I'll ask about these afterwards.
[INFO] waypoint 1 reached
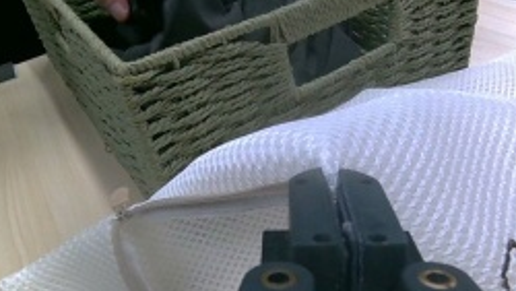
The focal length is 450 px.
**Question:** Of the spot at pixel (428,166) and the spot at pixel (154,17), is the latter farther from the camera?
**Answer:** yes

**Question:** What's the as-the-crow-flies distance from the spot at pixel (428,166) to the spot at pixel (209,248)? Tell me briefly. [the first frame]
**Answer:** Looks like 3.4 inches.

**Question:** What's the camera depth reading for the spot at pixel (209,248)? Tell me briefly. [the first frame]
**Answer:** 6.3 inches or so.

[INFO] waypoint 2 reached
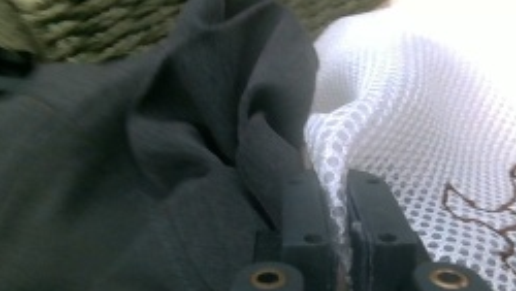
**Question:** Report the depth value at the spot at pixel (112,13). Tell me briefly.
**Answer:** Looks like 8.9 inches.

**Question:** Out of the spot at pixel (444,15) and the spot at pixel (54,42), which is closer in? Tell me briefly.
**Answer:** The spot at pixel (54,42) sits closer.

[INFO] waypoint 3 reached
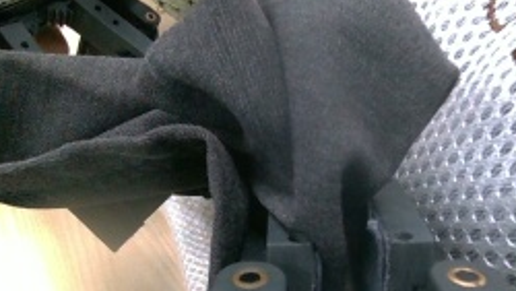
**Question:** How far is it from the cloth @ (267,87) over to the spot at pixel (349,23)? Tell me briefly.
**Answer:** About 0.8 inches apart.

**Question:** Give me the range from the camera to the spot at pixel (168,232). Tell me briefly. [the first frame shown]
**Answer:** Close to 6.6 inches.

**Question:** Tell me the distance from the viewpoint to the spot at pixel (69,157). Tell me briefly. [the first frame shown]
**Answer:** Approximately 15.0 inches.

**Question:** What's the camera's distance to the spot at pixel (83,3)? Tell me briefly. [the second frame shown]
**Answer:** The camera is 8.5 inches from the spot at pixel (83,3).

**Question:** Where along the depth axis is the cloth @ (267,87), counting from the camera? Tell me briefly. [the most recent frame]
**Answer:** Approximately 3.3 inches.

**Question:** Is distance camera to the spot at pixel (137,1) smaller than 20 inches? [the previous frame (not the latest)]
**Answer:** yes

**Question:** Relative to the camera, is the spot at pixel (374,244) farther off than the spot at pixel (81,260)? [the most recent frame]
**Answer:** no

